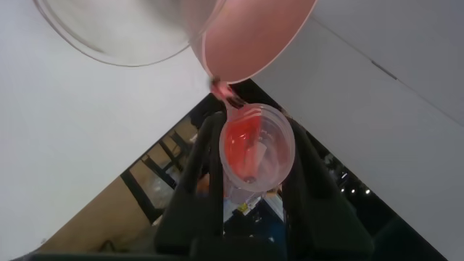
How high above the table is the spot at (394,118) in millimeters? 232
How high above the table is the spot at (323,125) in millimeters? 156
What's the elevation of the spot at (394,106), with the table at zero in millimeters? 217
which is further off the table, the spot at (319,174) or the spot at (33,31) spot at (319,174)
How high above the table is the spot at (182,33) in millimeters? 0
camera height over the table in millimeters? 186
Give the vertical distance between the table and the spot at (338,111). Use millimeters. 157
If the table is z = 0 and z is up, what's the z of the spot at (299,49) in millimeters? 19
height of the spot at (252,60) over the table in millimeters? 63
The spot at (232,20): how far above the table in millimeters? 17
